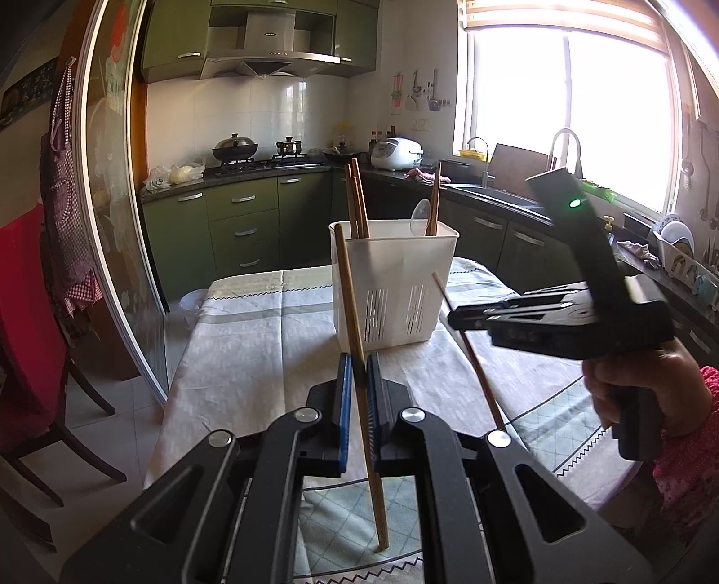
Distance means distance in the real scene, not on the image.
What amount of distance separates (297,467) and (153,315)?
59.51 inches

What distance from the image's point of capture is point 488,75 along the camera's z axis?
121.5 cm

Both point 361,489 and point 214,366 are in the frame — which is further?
point 214,366

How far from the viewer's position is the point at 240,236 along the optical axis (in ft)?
5.375

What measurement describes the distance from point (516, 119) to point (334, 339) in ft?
5.605

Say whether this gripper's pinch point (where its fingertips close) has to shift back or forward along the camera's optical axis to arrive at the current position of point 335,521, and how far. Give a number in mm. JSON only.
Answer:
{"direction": "forward", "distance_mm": 40}

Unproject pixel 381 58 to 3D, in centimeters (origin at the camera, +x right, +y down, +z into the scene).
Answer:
(19.9, -191.4, 163.3)

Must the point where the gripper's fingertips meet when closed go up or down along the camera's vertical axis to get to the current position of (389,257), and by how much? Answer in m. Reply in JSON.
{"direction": "up", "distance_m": 0.073}

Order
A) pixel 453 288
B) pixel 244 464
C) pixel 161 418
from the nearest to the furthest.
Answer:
pixel 244 464, pixel 453 288, pixel 161 418

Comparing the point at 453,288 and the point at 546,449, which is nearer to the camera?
the point at 546,449

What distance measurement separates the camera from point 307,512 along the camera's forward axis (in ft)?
0.580

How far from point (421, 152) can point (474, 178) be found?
1.289ft

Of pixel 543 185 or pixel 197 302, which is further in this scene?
pixel 197 302

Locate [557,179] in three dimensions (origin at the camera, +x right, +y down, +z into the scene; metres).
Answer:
(0.102, -0.059, 0.105)

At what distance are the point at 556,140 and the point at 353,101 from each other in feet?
5.838

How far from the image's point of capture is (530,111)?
111.5 centimetres

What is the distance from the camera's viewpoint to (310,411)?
80 millimetres

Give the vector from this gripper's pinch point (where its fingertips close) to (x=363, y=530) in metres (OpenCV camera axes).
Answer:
(0.006, 0.159, 0.034)

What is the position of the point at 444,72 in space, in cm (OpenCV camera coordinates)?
(58.8, -149.6, 134.5)

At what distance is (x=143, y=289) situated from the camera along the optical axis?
1.063m

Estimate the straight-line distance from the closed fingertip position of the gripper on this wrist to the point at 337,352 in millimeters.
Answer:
230

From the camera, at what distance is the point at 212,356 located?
33.2cm

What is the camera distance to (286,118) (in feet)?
6.146

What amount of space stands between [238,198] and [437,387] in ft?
5.312

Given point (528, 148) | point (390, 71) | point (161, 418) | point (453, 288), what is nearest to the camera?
point (453, 288)

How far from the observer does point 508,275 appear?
3.130ft

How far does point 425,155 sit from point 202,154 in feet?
5.366
